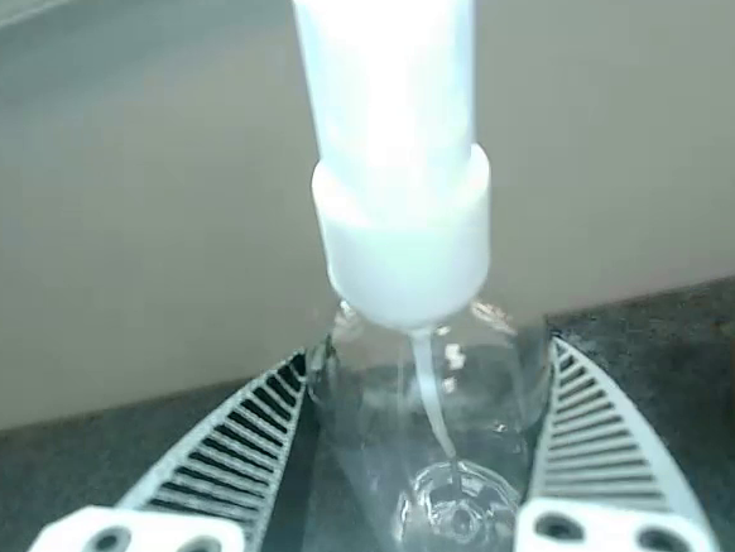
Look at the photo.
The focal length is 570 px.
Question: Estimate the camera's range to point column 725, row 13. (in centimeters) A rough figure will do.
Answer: The camera is separated from point column 725, row 13 by 22 centimeters.

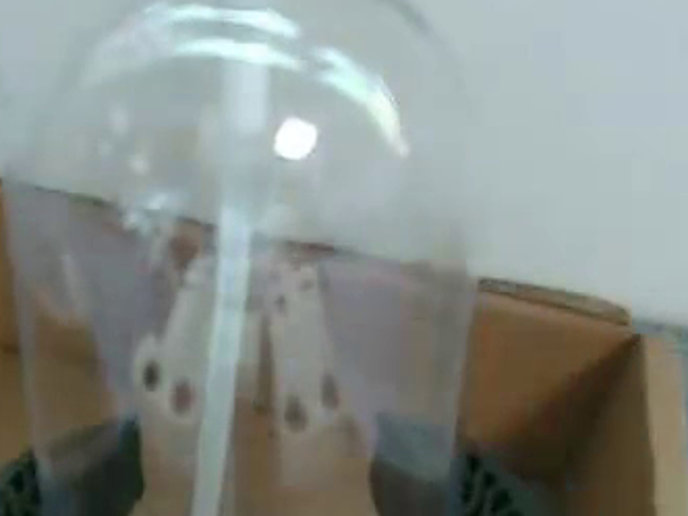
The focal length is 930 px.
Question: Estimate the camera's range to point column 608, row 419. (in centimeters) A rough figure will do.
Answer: The camera is separated from point column 608, row 419 by 17 centimeters.

